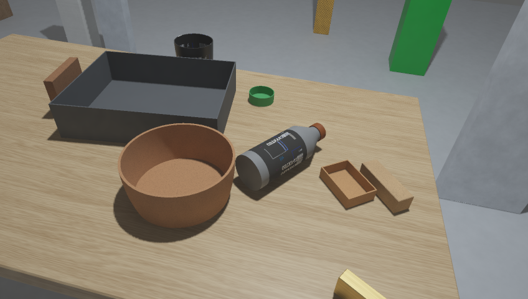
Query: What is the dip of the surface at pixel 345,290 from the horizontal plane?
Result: 90 deg
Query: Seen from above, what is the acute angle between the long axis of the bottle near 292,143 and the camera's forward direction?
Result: 44 deg
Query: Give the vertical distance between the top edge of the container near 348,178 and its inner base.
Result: 1.8 cm
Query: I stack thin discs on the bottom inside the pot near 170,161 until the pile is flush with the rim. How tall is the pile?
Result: 6.1 cm
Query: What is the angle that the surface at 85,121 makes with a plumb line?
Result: 0 deg
